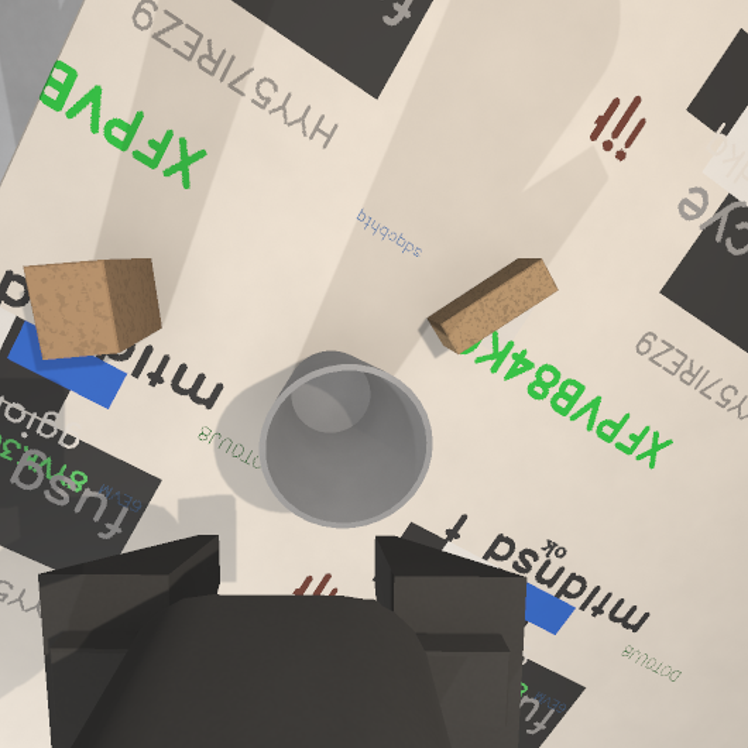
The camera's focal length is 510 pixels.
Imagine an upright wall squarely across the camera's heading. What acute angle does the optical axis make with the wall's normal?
74 deg.
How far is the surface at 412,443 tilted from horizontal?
83 deg.
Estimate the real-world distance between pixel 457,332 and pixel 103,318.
191 mm.
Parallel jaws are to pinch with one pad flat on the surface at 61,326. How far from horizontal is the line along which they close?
90 deg.
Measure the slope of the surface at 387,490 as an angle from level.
83 deg.
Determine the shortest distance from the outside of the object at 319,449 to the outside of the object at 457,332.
46 mm.
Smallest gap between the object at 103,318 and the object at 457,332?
168 mm.
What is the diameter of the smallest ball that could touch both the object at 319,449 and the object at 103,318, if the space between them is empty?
75 mm.
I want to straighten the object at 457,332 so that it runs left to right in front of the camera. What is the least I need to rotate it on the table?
32 deg.
